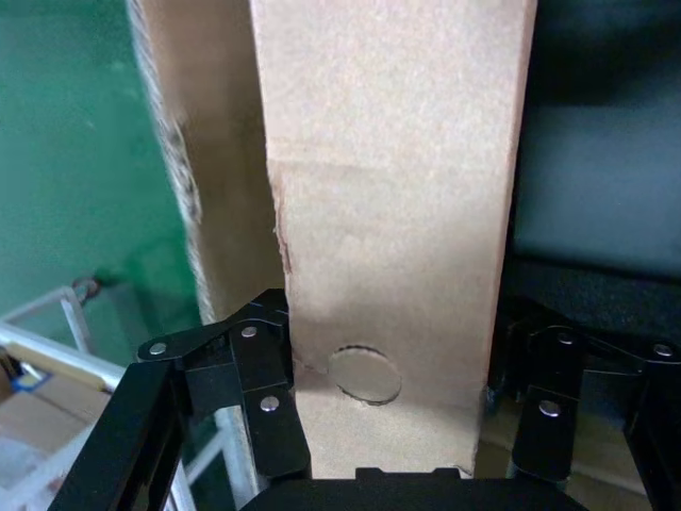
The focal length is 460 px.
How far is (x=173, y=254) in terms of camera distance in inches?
64.45

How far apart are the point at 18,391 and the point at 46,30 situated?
1070 mm

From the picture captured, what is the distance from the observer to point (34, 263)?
2.140 meters

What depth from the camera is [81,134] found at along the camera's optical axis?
1527 mm

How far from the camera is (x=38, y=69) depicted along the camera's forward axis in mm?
1468

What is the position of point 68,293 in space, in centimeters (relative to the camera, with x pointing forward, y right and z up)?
(176.2, -103.6, -14.5)

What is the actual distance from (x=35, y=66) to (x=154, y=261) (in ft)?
2.367

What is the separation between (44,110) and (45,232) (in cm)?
61.4

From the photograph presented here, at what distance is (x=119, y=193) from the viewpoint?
159.4 centimetres

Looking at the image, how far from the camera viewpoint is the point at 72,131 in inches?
60.52

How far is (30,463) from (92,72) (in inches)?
41.89

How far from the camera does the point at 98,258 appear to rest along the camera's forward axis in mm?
1863

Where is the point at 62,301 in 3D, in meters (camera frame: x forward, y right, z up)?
(1.765, -1.063, -0.177)

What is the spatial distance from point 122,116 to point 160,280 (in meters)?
0.620

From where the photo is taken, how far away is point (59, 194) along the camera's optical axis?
1.757 m

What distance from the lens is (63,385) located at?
1.266 metres

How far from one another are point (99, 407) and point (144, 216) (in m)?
0.665

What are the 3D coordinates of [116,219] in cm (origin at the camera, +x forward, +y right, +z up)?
(167.8, -81.1, 12.9)
